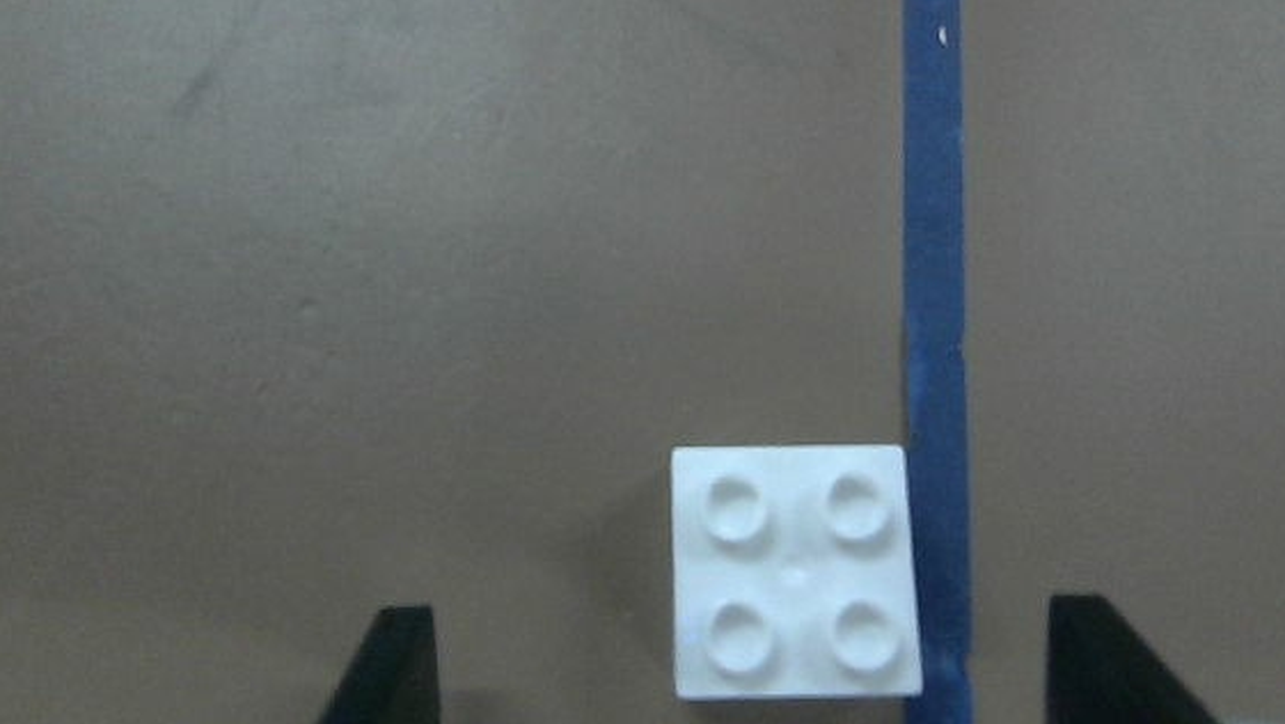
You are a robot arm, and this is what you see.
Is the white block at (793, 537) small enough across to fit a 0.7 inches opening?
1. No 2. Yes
1
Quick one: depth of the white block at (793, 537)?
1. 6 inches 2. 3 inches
1
